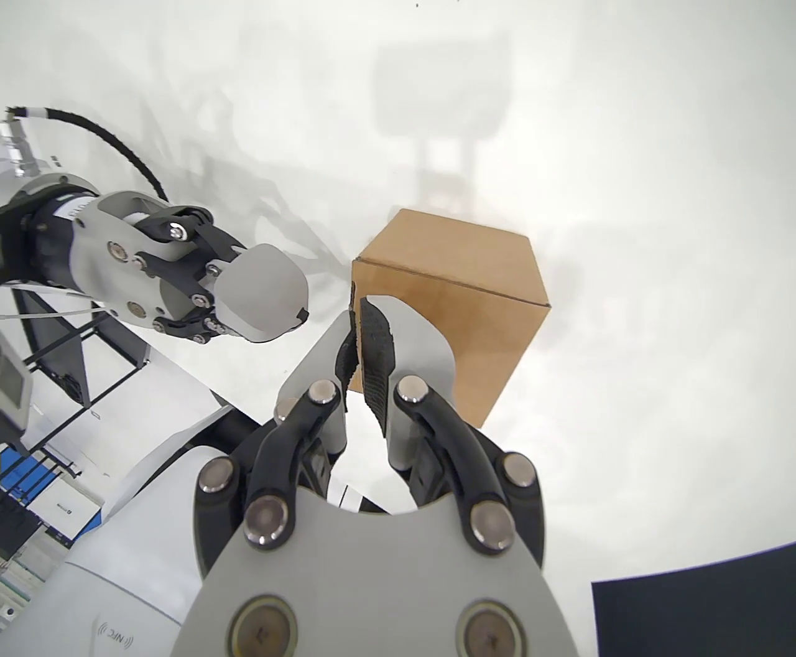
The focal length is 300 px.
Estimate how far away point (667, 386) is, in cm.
19.2
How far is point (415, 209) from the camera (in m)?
0.189
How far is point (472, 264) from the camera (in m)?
0.140
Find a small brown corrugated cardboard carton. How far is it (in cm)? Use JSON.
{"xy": [474, 279], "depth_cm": 13.0}
